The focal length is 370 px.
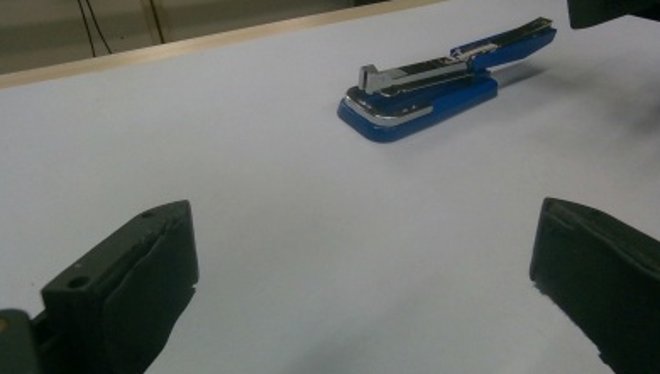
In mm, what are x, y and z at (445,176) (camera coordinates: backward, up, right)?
(-227, 6, 72)

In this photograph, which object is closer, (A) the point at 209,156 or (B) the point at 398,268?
(B) the point at 398,268

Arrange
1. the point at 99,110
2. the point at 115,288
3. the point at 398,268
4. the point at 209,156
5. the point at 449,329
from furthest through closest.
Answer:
1. the point at 99,110
2. the point at 209,156
3. the point at 398,268
4. the point at 449,329
5. the point at 115,288

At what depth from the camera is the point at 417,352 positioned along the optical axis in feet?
0.479

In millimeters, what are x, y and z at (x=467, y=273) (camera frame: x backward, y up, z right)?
(-175, -41, 66)

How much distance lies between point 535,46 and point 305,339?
31.7 centimetres

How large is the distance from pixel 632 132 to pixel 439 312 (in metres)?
0.227

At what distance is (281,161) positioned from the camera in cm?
23.6

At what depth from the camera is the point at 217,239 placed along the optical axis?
18.7 cm

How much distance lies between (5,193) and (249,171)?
139mm

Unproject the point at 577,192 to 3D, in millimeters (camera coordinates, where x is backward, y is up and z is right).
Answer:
(-220, -3, 149)

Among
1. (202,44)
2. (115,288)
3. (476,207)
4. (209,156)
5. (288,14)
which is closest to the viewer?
(115,288)

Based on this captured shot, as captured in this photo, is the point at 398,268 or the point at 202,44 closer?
the point at 398,268

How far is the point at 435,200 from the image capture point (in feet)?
0.695

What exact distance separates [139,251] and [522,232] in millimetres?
187

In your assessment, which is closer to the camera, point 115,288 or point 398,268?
point 115,288

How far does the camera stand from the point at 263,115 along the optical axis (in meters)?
0.276

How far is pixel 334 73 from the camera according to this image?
0.332m

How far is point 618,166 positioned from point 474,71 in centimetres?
12.0

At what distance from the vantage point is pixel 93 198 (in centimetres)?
20.7

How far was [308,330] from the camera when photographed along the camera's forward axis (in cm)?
15.2

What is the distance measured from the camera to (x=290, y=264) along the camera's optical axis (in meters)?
0.177
